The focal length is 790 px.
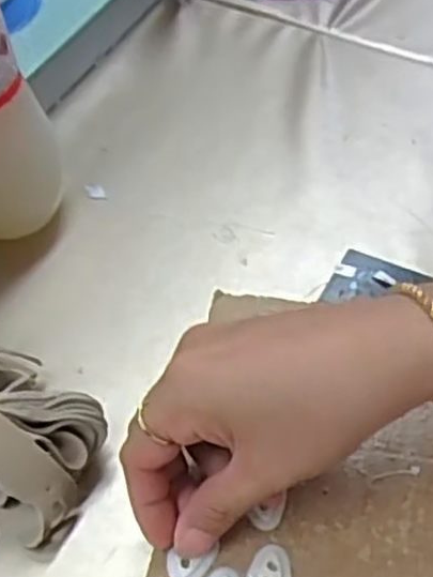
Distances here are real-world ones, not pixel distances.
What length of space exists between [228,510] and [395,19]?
42.4 centimetres

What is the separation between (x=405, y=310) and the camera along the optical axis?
27.9cm

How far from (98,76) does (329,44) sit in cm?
16.0

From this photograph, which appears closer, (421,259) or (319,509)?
(319,509)

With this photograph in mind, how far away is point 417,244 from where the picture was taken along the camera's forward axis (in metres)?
0.456

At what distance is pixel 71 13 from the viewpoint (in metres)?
0.585

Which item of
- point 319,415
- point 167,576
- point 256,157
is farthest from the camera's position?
point 256,157

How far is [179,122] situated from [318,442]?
30.9 centimetres

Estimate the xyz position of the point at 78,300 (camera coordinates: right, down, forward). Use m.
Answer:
(-0.076, 0.008, 0.438)

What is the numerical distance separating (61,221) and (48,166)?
0.031 metres

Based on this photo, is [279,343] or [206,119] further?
[206,119]

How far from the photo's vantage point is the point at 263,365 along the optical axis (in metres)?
0.272

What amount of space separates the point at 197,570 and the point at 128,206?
24.5 centimetres

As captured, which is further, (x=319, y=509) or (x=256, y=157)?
(x=256, y=157)

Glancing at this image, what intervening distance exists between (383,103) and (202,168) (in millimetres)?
132

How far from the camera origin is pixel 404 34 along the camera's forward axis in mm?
584

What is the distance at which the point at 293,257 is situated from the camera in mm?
448

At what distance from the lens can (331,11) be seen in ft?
1.983

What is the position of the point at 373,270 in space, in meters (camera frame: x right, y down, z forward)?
(0.080, -0.008, 0.409)

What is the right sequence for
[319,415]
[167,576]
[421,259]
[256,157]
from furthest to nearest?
[256,157] → [421,259] → [167,576] → [319,415]

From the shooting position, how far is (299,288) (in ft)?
1.429

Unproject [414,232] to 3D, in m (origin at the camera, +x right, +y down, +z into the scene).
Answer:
(0.112, -0.030, 0.460)

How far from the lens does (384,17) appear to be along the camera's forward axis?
59.9 centimetres
